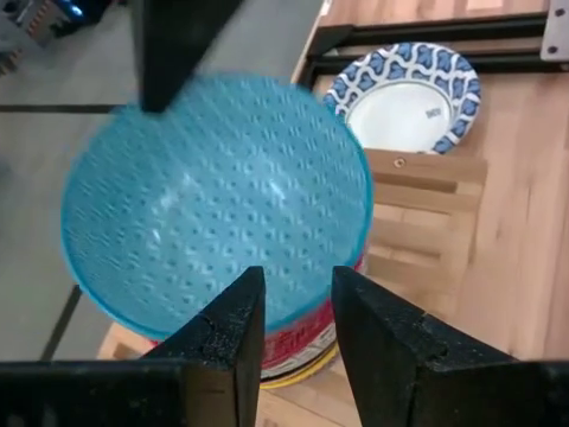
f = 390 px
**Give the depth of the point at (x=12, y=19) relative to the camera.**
About 2.912 meters from the camera.

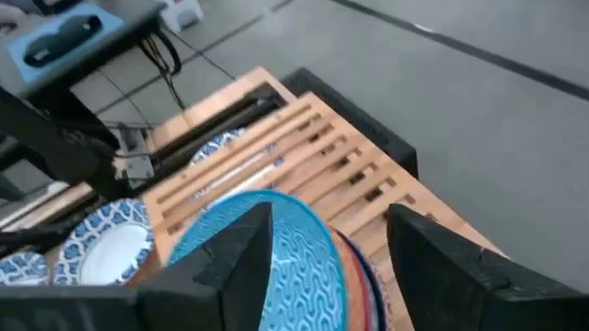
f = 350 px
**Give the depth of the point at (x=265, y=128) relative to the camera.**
About 0.457 meters from the camera.

